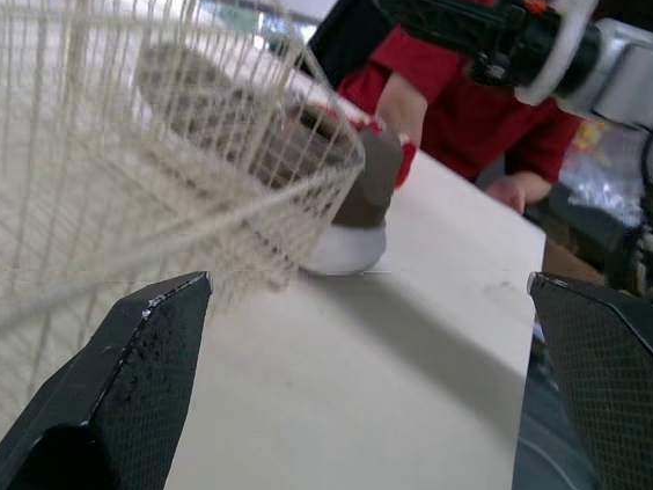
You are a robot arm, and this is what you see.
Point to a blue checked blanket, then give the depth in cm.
Not in view.
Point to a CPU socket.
Not in view.
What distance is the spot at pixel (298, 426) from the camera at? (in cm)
21.9
